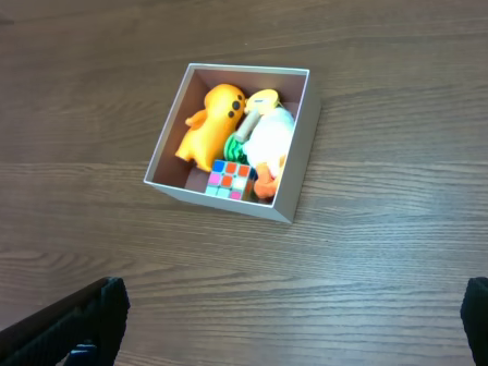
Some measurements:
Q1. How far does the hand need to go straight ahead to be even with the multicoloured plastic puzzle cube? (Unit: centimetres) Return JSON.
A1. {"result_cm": 35.6}

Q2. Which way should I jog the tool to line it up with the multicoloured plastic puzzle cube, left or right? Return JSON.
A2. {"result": "left"}

